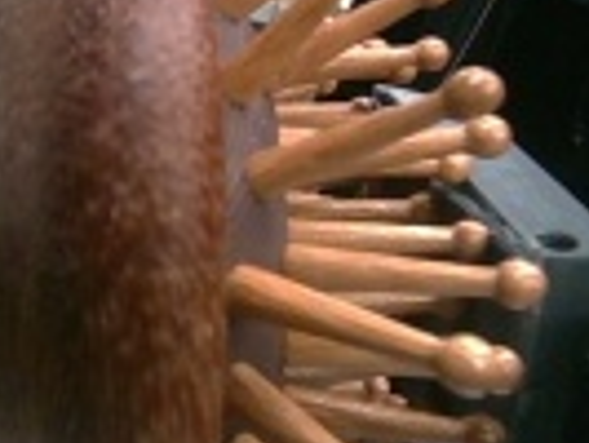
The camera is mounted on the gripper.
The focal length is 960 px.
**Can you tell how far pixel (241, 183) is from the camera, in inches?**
Roughly 3.6 in.

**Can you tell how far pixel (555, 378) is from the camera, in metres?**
Roughly 0.089 m.

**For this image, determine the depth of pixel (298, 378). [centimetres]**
Roughly 9.3 cm.

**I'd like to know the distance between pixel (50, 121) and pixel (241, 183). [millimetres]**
Roughly 26 mm.

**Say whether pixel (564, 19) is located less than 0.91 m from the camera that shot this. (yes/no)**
No.

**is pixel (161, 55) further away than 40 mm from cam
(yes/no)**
Yes.

